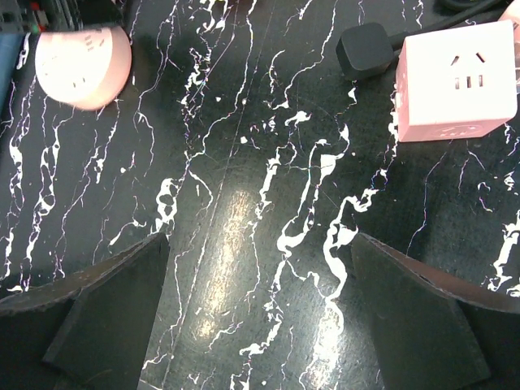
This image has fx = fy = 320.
(1) Which of the black plug and the white cube socket is at the greater distance from the camera?
Solution: the black plug
(2) Can I get the width of the black plug, in inches?
Solution: 1.5 inches
(3) Measure the white cube socket at [455, 78] to the black plug at [365, 48], straight line. Use inches.
Solution: 2.7 inches
